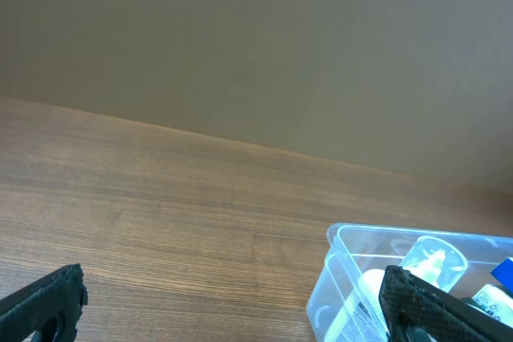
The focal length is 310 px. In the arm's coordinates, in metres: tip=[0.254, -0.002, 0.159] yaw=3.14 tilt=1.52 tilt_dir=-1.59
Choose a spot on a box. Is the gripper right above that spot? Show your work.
Box: at (370, 247)
Spot straight below the gripper: below the image
Error right in the image ≈ 0.161 m
Error up in the image ≈ 0.160 m
Image right, in the arm's axes = (cos(yaw), sin(yaw)) = (cos(3.14), sin(3.14)) = (-1.000, 0.002)
Image up, in the arm's axes = (-sin(yaw), cos(yaw)) = (-0.002, -1.000)
Move = error right × image right + error up × image up = 0.161 × (-1.000, 0.002) + 0.160 × (-0.002, -1.000) = (-0.161, -0.160) m
Target = tip + move = (0.254, -0.002) + (-0.161, -0.160) = (0.093, -0.162) m
Distance to move = √((-0.161)² + (-0.160)²) = 0.227 m
Lined up (within 0.02 m)? 0.227 ≥ 0.02, so no
